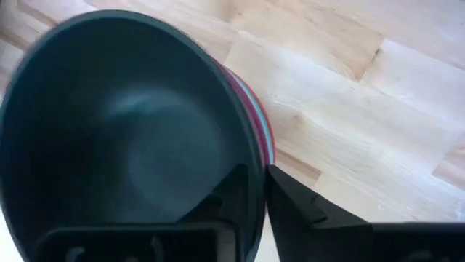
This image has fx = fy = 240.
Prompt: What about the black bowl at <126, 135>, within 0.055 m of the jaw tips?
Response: No.

